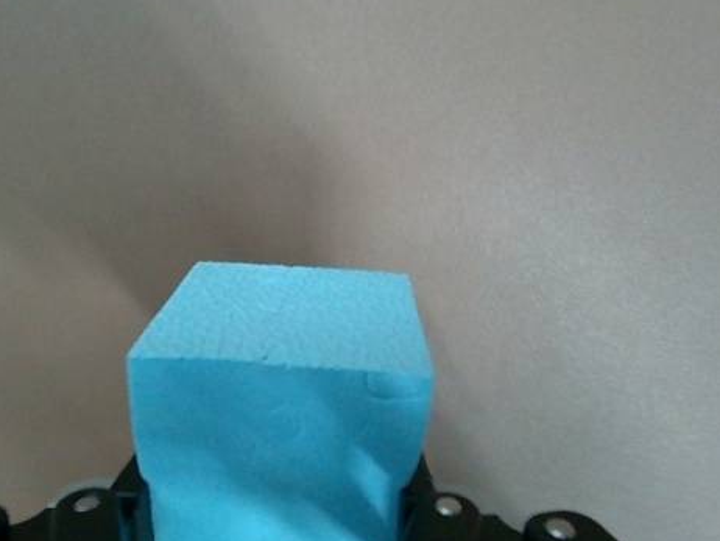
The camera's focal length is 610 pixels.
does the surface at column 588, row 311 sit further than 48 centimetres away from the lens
nope

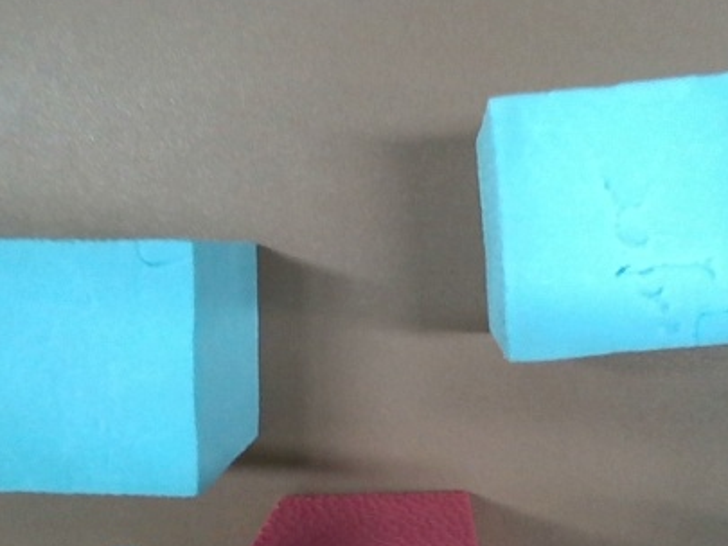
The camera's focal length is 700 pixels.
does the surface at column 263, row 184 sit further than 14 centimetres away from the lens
yep

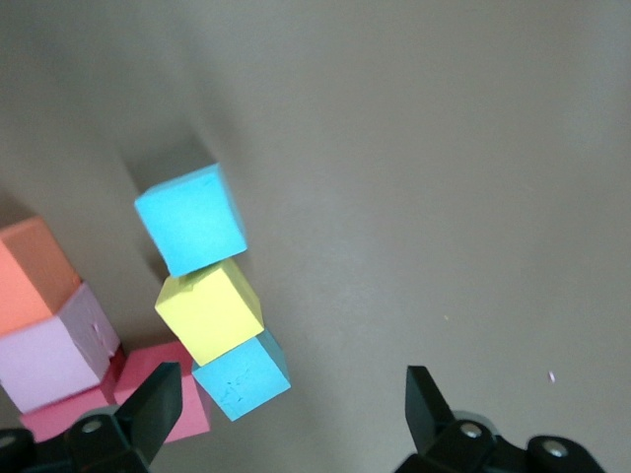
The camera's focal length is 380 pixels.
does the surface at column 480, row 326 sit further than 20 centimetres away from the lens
yep

